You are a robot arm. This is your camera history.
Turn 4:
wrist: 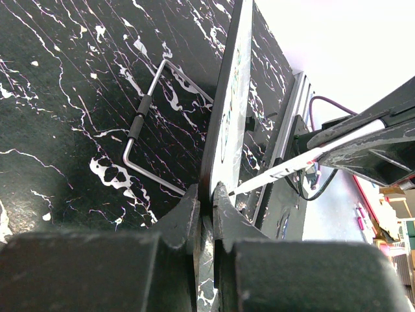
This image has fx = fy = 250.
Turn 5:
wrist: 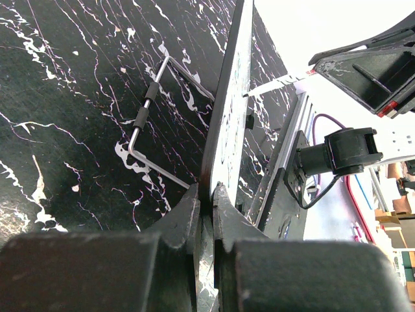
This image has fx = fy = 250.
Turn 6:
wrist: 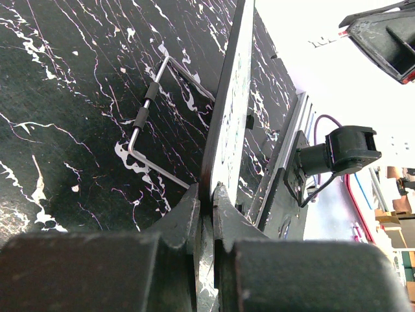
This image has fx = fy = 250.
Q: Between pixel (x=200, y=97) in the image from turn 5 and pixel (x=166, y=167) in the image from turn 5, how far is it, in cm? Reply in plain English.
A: Taking depth into account, pixel (x=166, y=167) in the image from turn 5 and pixel (x=200, y=97) in the image from turn 5 are 12.9 centimetres apart.
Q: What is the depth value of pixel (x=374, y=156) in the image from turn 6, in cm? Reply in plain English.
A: Pixel (x=374, y=156) in the image from turn 6 lies at roughly 45.3 centimetres from the camera.
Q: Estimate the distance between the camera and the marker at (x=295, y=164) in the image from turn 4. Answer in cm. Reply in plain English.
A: The range from the camera to the marker at (x=295, y=164) in the image from turn 4 is 19.3 centimetres.
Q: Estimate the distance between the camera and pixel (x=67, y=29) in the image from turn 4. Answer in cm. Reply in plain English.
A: The distance between the lens and pixel (x=67, y=29) in the image from turn 4 is 23.8 centimetres.
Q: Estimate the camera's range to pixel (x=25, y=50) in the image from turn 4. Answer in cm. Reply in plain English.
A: Pixel (x=25, y=50) in the image from turn 4 sits 20.7 centimetres from the camera.
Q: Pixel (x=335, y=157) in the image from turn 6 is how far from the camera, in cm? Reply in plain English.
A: From where the picture was taken, pixel (x=335, y=157) in the image from turn 6 is about 48.0 centimetres away.
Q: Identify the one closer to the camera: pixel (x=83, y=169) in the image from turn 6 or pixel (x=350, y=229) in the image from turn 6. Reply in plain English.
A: Checking pixel (x=83, y=169) in the image from turn 6 against pixel (x=350, y=229) in the image from turn 6, the one with less depth is pixel (x=83, y=169) in the image from turn 6.
